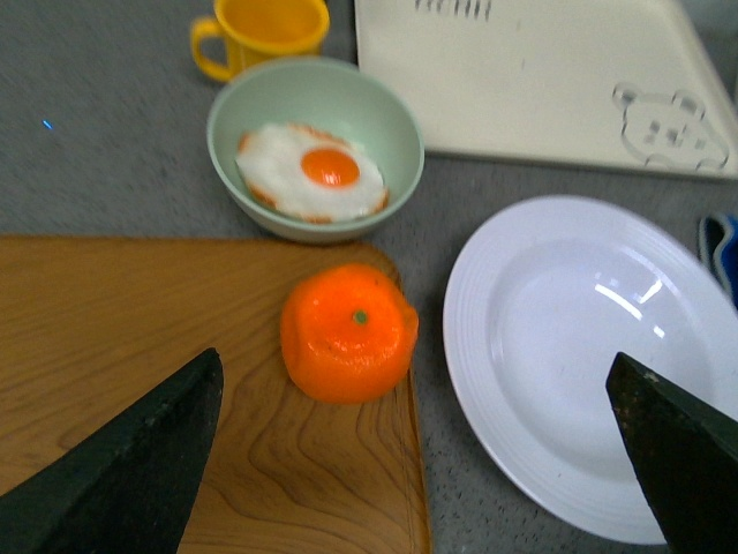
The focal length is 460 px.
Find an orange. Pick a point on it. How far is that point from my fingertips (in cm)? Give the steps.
Where the fingertips would meet: pixel (414, 367), depth ≈ 10.2 cm
Orange: pixel (349, 323), depth ≈ 22.1 cm
Forward = object depth - fingertip depth = 22.1 - 10.2 = 11.9 cm
Right of the fingertips ≈ -1.9 cm
Down from the fingertips ≈ 0.1 cm
Total distance = √(forward² + right² + down²) = √(11.9² + (-1.9)² + 0.1²) = 12.1 cm
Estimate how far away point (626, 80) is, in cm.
45.8
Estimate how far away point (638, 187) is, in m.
0.40
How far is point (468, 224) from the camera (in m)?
0.35
